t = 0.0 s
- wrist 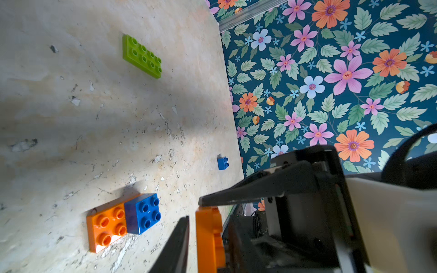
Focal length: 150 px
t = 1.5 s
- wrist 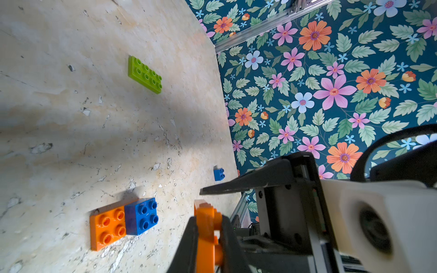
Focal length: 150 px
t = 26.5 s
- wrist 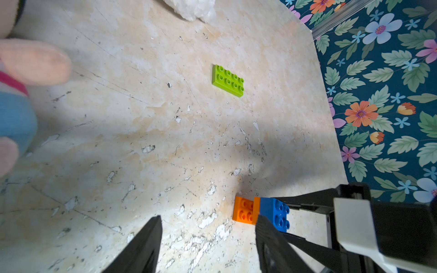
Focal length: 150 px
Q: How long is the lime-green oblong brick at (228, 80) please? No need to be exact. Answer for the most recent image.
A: About 67 millimetres
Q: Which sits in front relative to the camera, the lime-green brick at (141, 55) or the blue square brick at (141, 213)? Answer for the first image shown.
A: The blue square brick
